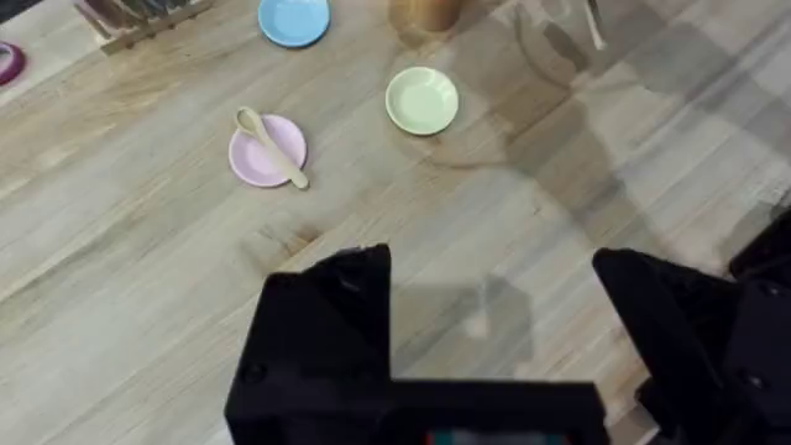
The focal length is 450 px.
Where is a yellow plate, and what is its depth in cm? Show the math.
Location: (422, 97)
Opposite edges: (386, 101), (457, 101)
Span in pixels = 457 - 386 = 71 px
Real span ~ 7.8 cm
Distance = focal length * real span / span in pixels = 450 * 7.8 / 71 = 49.4 cm
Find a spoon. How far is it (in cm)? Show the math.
Location: (249, 119)
Opposite edges: (237, 110), (308, 183)
Span in pixels = sqrt((308 - 237)**2 + (183 - 110)**2) = 102 px
Real span ~ 11.1 cm
Distance = focal length * real span / span in pixels = 450 * 11.1 / 102 = 49.0 cm
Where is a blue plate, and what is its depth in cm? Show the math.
Location: (292, 19)
Opposite edges: (260, 24), (328, 24)
Span in pixels = 328 - 260 = 68 px
Real span ~ 7.5 cm
Distance = focal length * real span / span in pixels = 450 * 7.5 / 68 = 49.6 cm
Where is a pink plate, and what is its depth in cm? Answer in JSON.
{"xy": [256, 172], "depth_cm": 46.8}
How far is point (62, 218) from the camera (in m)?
0.454
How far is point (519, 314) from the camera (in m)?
0.455
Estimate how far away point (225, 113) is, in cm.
48.5
